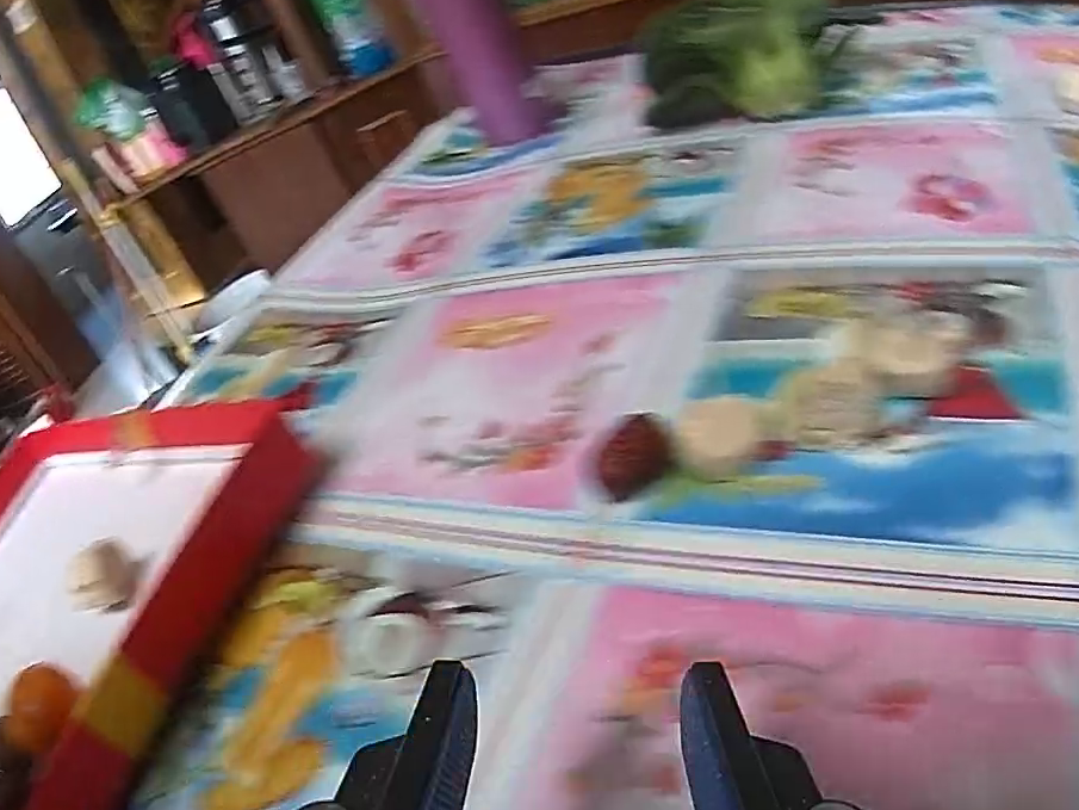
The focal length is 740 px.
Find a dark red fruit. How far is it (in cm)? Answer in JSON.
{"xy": [631, 455], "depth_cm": 21.1}
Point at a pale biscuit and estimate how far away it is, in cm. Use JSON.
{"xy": [724, 437], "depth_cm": 20.2}
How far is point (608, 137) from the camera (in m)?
0.44
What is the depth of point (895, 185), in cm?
28.8
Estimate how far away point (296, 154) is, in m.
1.36
